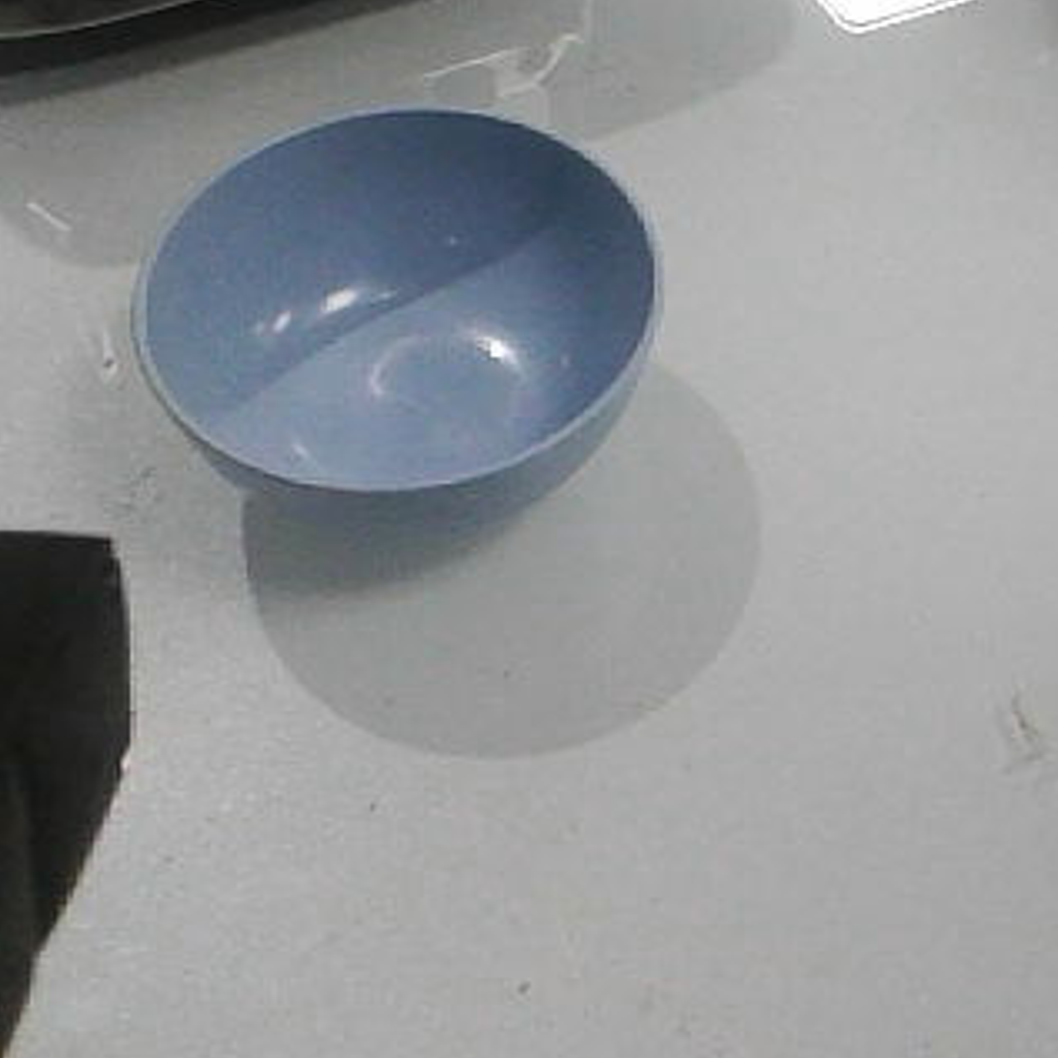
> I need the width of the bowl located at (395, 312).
Roughly 13 centimetres
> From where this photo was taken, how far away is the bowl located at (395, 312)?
Roughly 48 centimetres
